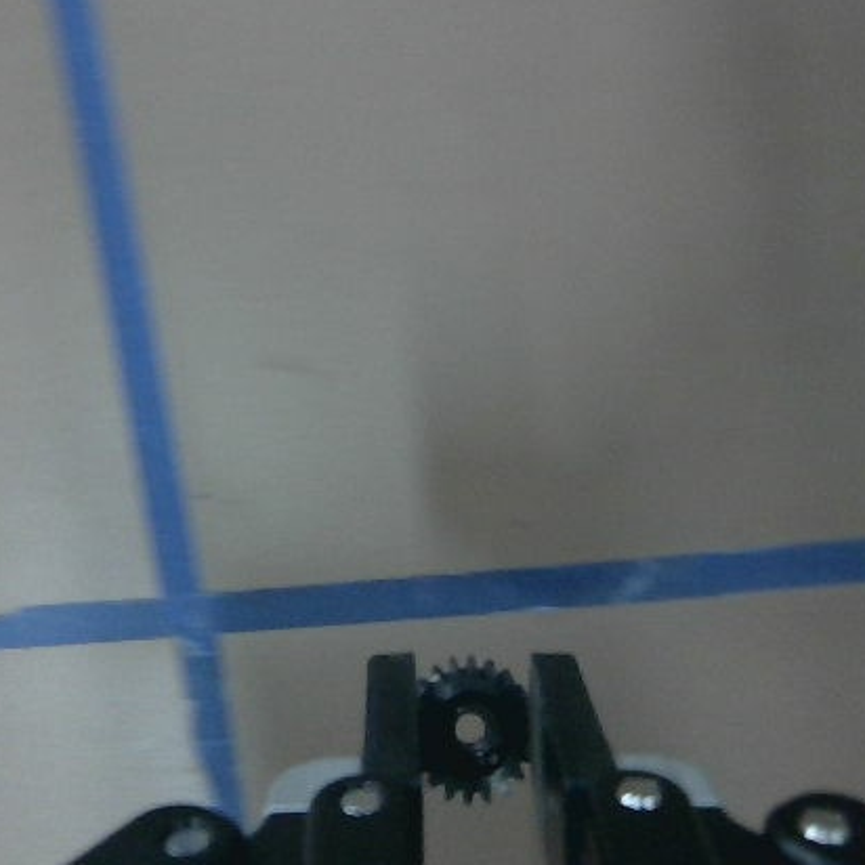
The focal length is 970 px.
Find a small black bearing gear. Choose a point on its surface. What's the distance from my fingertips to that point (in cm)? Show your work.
Where the fingertips would meet: pixel (471, 714), depth ≈ 16.0 cm
Small black bearing gear: pixel (471, 706), depth ≈ 14.7 cm
Forward = object depth - fingertip depth = 14.7 - 16.0 = -1.3 cm
Right of the fingertips ≈ -0.1 cm
Down from the fingertips ≈ -0.6 cm
Straight-line distance = √(forward² + right² + down²) = √((-1.3)² + (-0.1)² + (-0.6)²) = 1.4 cm
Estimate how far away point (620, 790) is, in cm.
11.3
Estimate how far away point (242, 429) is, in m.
0.224
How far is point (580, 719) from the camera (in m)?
0.134
